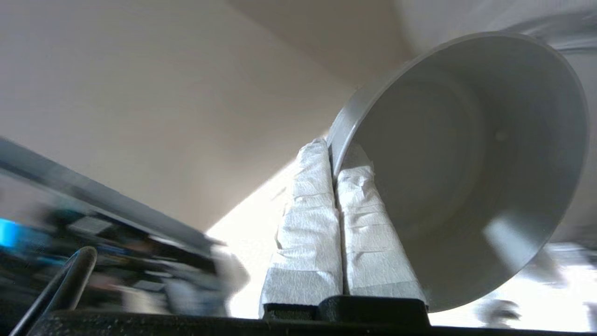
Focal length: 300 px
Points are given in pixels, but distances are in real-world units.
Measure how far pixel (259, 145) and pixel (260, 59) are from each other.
6.5 inches
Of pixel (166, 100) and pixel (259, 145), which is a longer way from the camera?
pixel (259, 145)
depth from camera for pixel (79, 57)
16.8 inches
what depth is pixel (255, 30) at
17.9 inches
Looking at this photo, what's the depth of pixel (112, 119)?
17.8 inches
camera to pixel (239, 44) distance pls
18.0 inches
